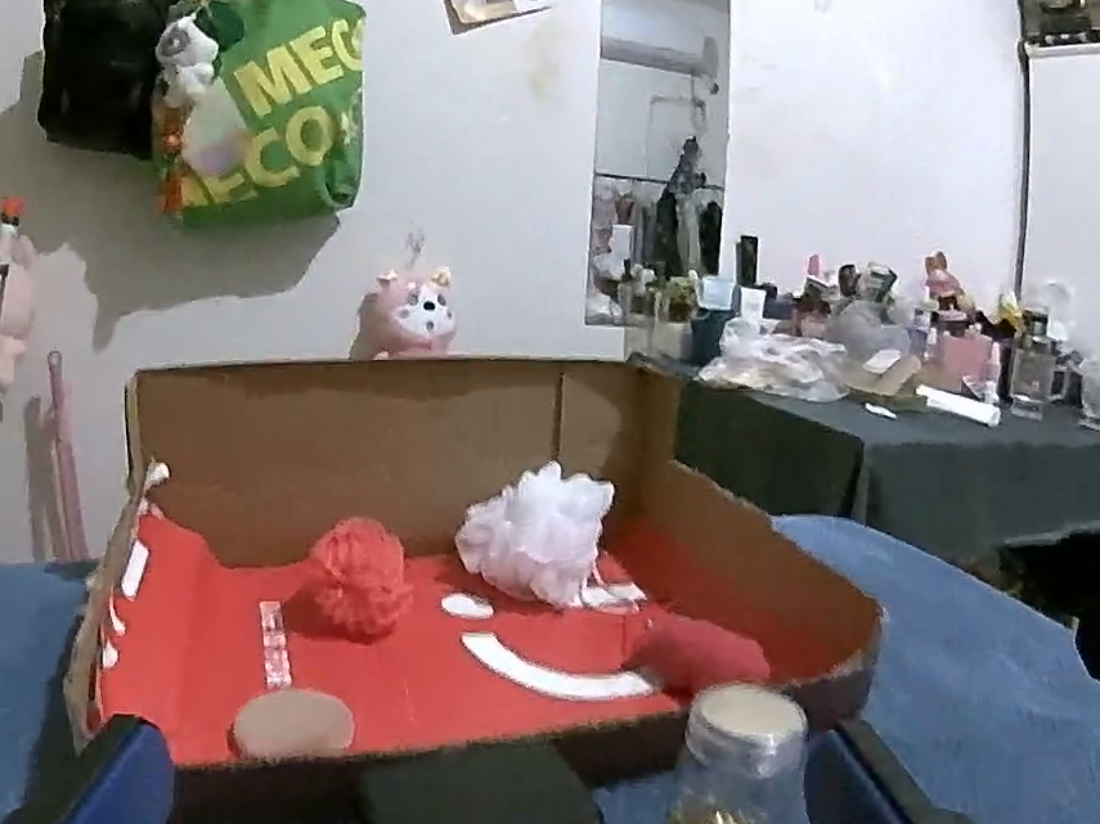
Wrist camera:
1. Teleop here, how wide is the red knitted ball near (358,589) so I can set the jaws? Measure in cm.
5.9
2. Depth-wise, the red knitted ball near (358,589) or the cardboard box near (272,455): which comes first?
red knitted ball
